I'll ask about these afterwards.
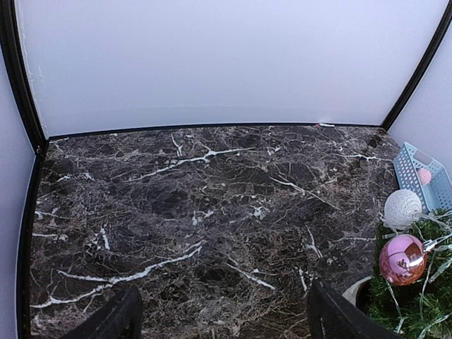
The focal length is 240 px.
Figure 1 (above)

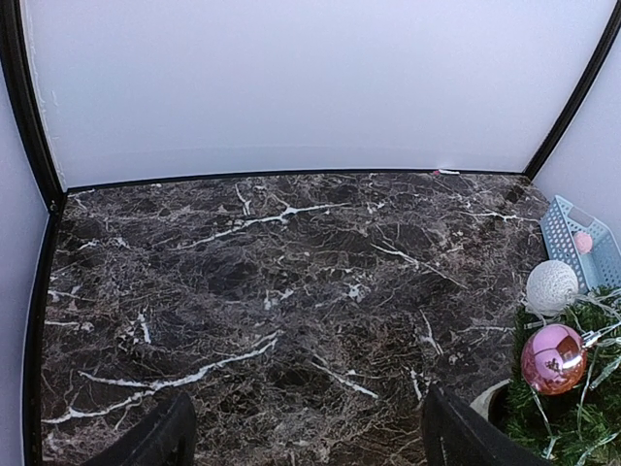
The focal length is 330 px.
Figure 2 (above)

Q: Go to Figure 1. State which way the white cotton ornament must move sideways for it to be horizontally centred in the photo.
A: left
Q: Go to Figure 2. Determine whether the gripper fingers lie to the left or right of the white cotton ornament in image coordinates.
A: left
